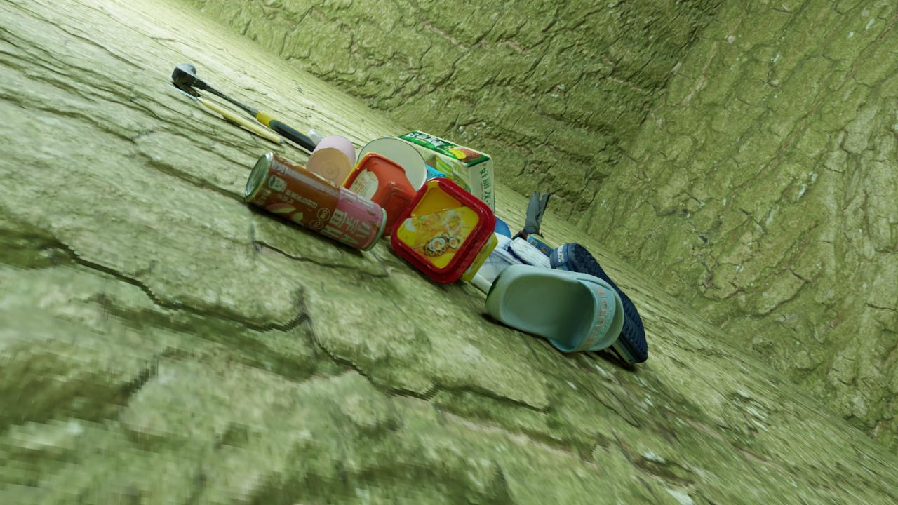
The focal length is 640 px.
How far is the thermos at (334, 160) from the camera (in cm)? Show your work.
Edge pixels: (344, 137), (324, 178)
Real span across the view ≈ 7.0 cm
Span in the image = √((344 - 324)² + (178 - 137)²) = 46 px
Distance = focal length × real span / span in the image = 640 × 7.0 / 46 = 97.4 cm
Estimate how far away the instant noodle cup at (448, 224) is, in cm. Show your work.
Edge pixels: (470, 193), (416, 267)
Real span across the view ≈ 12.1 cm
Span in the image = √((470 - 416)² + (267 - 193)²) = 92 px
Distance = focal length × real span / span in the image = 640 × 12.1 / 92 = 84.2 cm
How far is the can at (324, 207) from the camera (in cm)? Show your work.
Edge pixels: (251, 172), (383, 231)
Real span across the view ≈ 15.8 cm
Span in the image = √((383 - 251)² + (231 - 172)²) = 145 px
Distance = focal length × real span / span in the image = 640 × 15.8 / 145 = 69.7 cm
